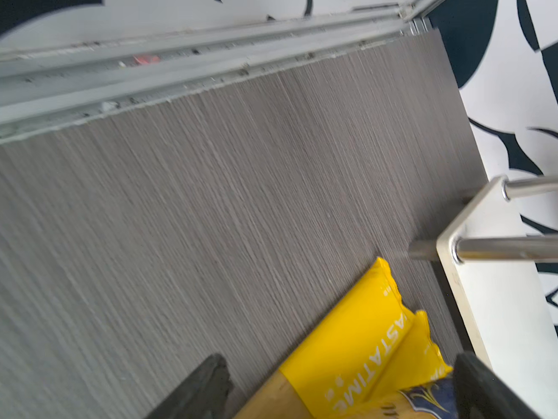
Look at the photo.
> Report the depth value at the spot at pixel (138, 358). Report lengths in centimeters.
21.0 centimetres
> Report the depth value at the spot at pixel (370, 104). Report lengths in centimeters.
34.0 centimetres
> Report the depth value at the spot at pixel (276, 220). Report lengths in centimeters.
26.4 centimetres
